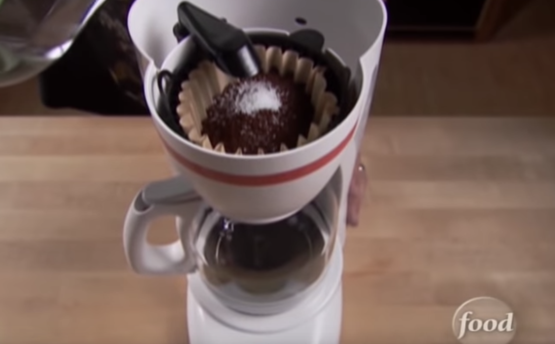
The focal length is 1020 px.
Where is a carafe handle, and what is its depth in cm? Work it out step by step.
Position in the image: (152, 210)
Edge pixels: (153, 273), (168, 179)
Size in the image = sqrt((168 - 153)^2 + (273 - 179)^2) = 95 px
Real size ≈ 8.3 cm
Depth = focal length * real size / size in the image = 1020 * 8.3 / 95 = 89.1 cm
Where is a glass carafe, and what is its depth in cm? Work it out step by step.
Position in the image: (232, 243)
Edge pixels: (124, 230), (329, 257)
Size in the image = sqrt((329 - 124)^2 + (257 - 230)^2) = 207 px
Real size ≈ 19.5 cm
Depth = focal length * real size / size in the image = 1020 * 19.5 / 207 = 96.1 cm
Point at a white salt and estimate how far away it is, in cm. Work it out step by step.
Position in the image: (257, 97)
Edge pixels: (236, 99), (279, 97)
Size in the image = sqrt((279 - 236)^2 + (99 - 97)^2) = 43 px
Real size ≈ 3.4 cm
Depth = focal length * real size / size in the image = 1020 * 3.4 / 43 = 80.7 cm
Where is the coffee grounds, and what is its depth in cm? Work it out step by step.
Position in the image: (260, 114)
Edge pixels: (203, 126), (311, 104)
Size in the image = sqrt((311 - 203)^2 + (126 - 104)^2) = 110 px
Real size ≈ 8.5 cm
Depth = focal length * real size / size in the image = 1020 * 8.5 / 110 = 78.8 cm
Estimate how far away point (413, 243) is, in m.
1.07
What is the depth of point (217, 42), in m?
0.77
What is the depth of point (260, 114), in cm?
78.2
